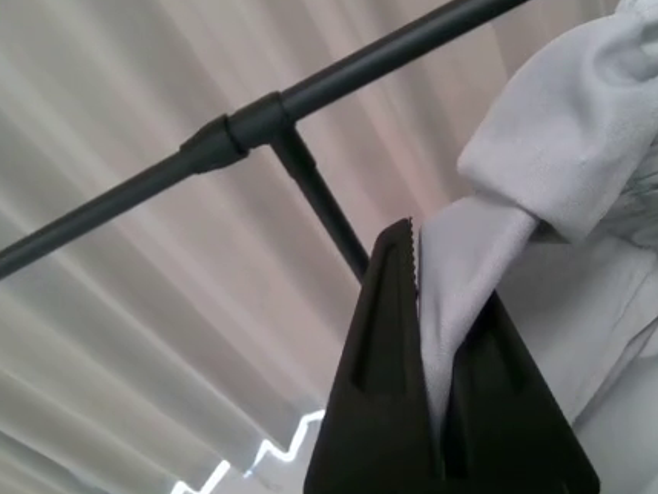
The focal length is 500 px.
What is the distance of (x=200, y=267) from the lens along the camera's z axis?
129.5cm

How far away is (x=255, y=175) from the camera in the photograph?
1.167 meters

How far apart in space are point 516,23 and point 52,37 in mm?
887

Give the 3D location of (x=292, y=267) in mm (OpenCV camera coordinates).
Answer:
(-88, 52, 1279)

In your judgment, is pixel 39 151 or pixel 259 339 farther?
pixel 259 339

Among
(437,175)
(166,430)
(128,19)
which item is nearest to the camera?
(128,19)

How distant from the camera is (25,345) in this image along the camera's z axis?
134.5cm

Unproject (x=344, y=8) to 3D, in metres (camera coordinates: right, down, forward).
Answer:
(0.032, -0.459, 0.961)

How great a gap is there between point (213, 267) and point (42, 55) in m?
0.572

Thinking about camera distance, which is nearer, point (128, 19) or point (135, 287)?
point (128, 19)

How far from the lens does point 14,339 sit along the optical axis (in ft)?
4.366

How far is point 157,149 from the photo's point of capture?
1080mm

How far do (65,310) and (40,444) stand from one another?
51.8 centimetres

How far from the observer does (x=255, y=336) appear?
1.450 meters

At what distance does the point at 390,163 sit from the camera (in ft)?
3.868

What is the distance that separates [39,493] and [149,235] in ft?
3.388

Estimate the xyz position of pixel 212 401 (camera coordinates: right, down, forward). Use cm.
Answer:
(-34.2, 46.0, 152.1)

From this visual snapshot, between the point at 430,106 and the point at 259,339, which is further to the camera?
the point at 259,339

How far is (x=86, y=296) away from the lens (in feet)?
4.218

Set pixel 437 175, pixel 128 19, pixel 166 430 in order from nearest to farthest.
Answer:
pixel 128 19 < pixel 437 175 < pixel 166 430

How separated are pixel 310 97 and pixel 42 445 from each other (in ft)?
5.179

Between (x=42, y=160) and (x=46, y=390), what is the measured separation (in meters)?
0.687

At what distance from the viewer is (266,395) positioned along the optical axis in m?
1.585
